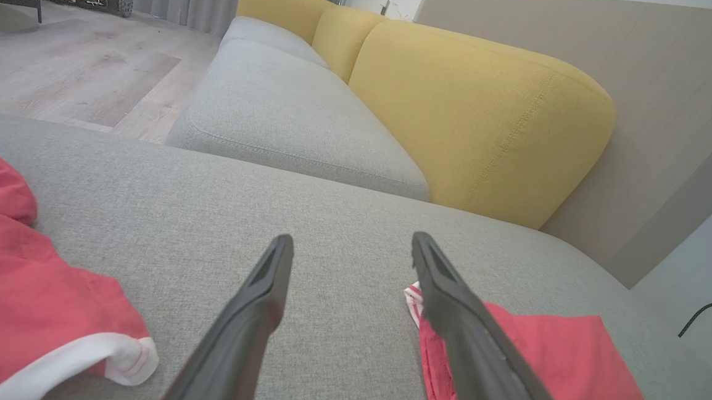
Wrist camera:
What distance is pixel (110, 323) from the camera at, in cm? I'd say 13.7 cm.
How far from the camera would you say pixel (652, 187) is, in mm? It's roughly 639 mm from the lens.
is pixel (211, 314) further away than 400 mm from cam no
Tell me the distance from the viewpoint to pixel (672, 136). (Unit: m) About 0.624 m.
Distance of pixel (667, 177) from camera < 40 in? yes
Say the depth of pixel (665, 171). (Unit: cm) About 62.4 cm.
